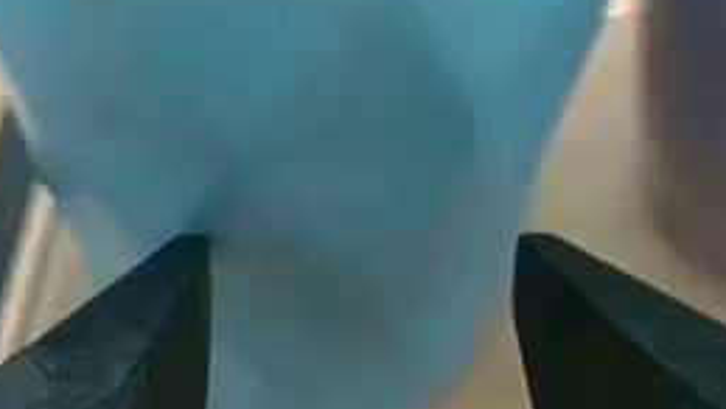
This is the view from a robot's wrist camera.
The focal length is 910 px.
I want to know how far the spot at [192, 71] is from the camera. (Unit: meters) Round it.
0.10m
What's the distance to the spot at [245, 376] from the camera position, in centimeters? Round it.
15cm
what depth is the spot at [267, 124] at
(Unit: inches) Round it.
4in
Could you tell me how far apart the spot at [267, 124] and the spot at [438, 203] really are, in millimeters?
31mm
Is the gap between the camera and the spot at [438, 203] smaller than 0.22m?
Yes
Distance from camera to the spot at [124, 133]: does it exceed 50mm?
Yes
